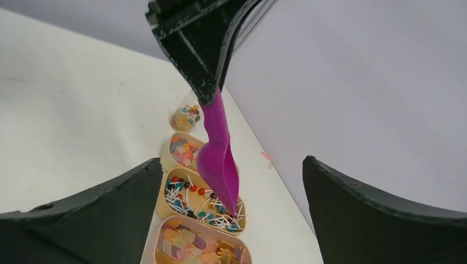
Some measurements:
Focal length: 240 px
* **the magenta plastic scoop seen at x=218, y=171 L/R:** left
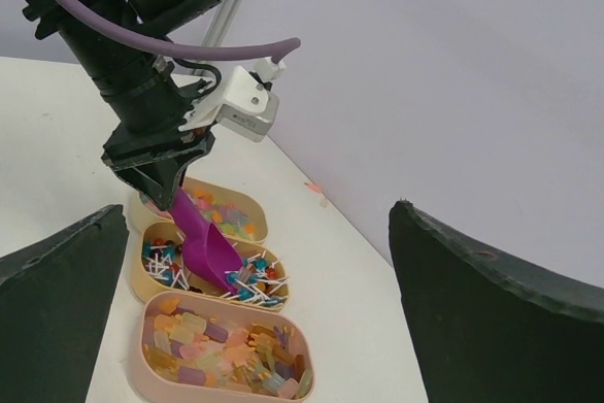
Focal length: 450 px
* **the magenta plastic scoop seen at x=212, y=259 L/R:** left
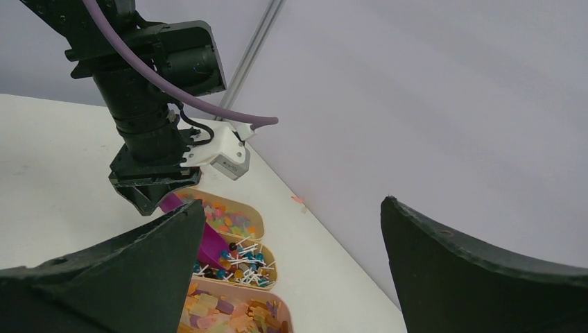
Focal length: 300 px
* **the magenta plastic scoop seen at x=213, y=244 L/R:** left
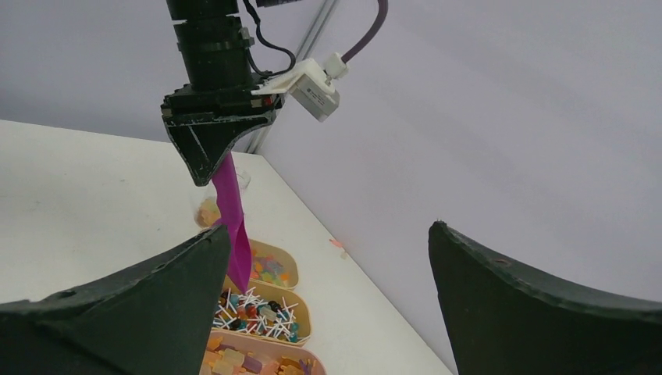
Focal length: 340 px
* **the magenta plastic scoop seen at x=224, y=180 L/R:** left
